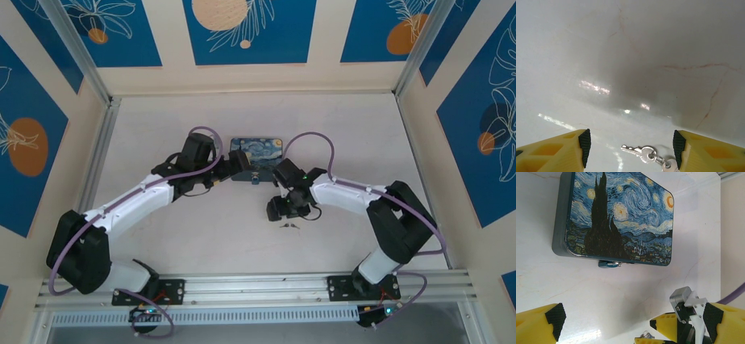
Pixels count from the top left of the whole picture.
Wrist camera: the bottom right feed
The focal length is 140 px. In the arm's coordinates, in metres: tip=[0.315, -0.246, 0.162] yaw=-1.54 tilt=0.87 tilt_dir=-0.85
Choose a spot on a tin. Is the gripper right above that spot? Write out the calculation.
Tin: at (619, 218)
Spot straight below the gripper: (565, 287)
Gap right in the image ≈ 0.040 m
Gap up in the image ≈ 0.088 m
Image right, in the arm's axes = (cos(yaw), sin(yaw)) = (cos(-1.54), sin(-1.54)) = (0.031, -1.000)
Image up, in the arm's axes = (-sin(yaw), cos(yaw)) = (1.000, 0.031)
Move = gap right * image right + gap up * image up = 0.040 * (0.031, -1.000) + 0.088 * (1.000, 0.031) = (0.089, -0.037) m
Target = tip + move = (0.315, -0.246) + (0.089, -0.037) = (0.404, -0.283) m
Length of the move = sqrt(0.089^2 + (-0.037)^2) = 0.096 m
Lined up (within 0.02 m)? 0.096 >= 0.02, so no
